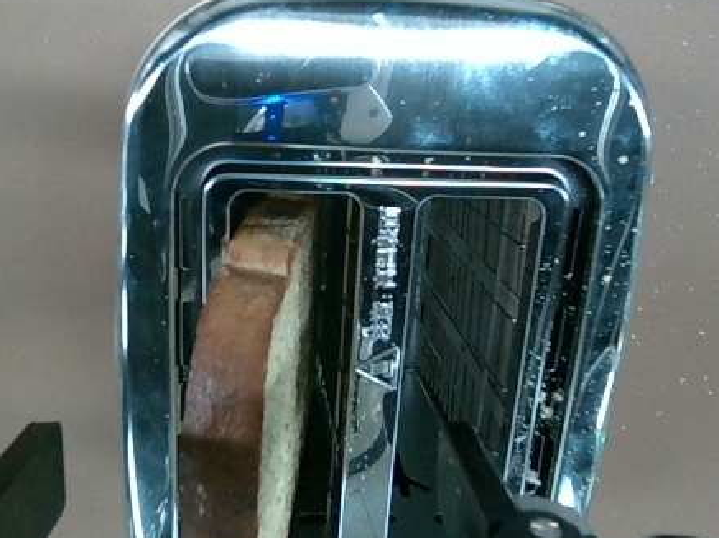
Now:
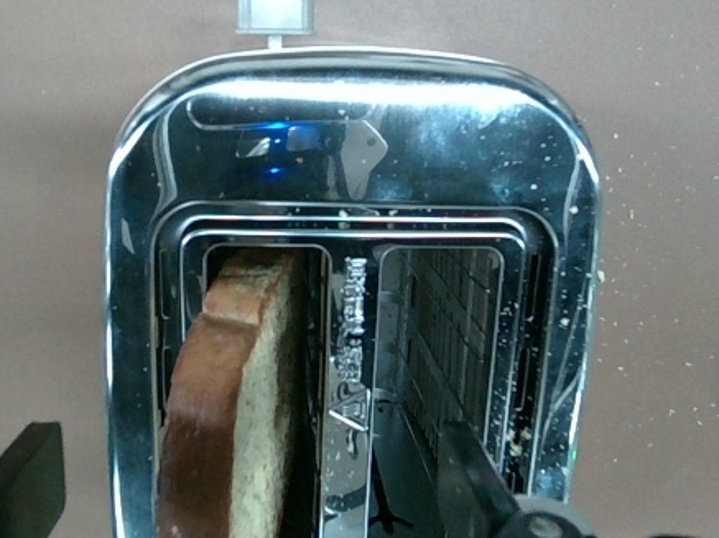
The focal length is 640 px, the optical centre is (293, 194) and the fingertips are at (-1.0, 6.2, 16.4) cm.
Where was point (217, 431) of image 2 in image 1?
[247, 385]
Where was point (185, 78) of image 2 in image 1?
[204, 12]
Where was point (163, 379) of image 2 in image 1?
[181, 333]
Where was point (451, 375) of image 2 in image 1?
[472, 337]
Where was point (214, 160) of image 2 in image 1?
[241, 98]
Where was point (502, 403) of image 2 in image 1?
[537, 364]
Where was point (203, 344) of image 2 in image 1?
[229, 294]
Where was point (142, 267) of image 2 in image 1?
[161, 213]
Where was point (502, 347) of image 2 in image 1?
[540, 305]
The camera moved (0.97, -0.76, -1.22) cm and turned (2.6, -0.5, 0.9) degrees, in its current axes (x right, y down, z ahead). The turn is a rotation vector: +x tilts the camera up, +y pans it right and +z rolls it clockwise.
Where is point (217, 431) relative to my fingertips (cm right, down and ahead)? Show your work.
In image 1: (247, 385)
Lens distortion: small
Corrected for the turn = (247, 385) rotated by (-2.6, 0.5, -0.9) degrees = (255, 418)
Parallax in x = 255 - 217 = 38 px
Pixels from centre = 255 - 293 = -38 px
Depth = (focal length × move right - pixels from centre × move ahead) / parallax = (640 × 0.97 - (-38) × (-1.22)) / 38 = (620.8 - 46.36) / 38 = 574.44 / 38 = 15.1 cm
Right of the camera = (x - centre x) × depth / focal length = (217 - 293) × 15.1 / 640 = -1.8 cm
Down from the camera = (y - centre y) × depth / focal length = (431 - 194) × 15.1 / 640 = 5.6 cm
Offset = (right, down, depth) - fingertips = (-1.8, 5.6, 15.1) - (-1.0, 6.2, 16.4) = (-0.8, -0.6, -1.3) cm
If I closed now, would that point be between the fingertips? yes
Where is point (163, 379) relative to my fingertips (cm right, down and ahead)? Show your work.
In image 1: (181, 333)
Lens distortion: small
Corrected for the turn = (181, 333) rotated by (-2.6, 0.5, -0.9) degrees = (188, 365)
Parallax in x = 188 - 163 = 25 px
Pixels from centre = 188 - 293 = -105 px
Depth = (focal length × move right - pixels from centre × move ahead) / parallax = (640 × 0.97 - (-105) × (-1.22)) / 25 = (620.8 - 128.1) / 25 = 492.7 / 25 = 19.7 cm
Right of the camera = (x - centre x) × depth / focal length = (163 - 293) × 19.7 / 640 = -4.0 cm
Down from the camera = (y - centre y) × depth / focal length = (379 - 194) × 19.7 / 640 = 5.7 cm
Offset = (right, down, depth) - fingertips = (-4.0, 5.7, 19.7) - (-1.0, 6.2, 16.4) = (-3.0, -0.5, 3.3) cm
If I closed now, would that point be between the fingertips? no
